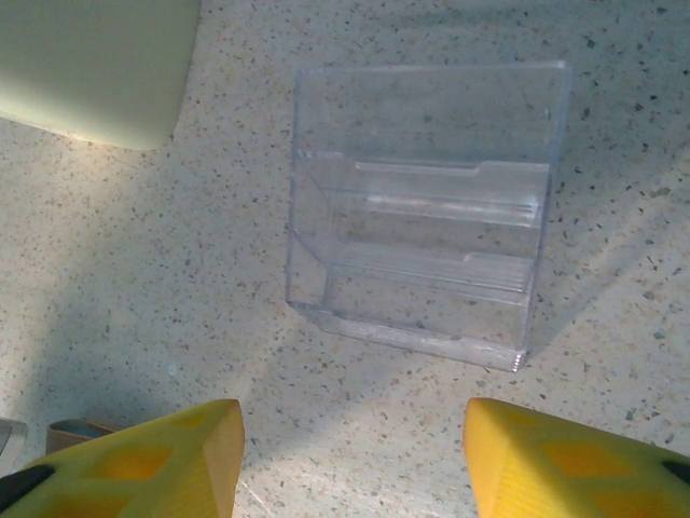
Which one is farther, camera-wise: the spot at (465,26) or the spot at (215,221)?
The spot at (215,221)

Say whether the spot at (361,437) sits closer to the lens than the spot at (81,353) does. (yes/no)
Yes

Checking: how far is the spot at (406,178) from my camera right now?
21.9 cm

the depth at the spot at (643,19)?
18.3 cm

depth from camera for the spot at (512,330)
19.9 cm

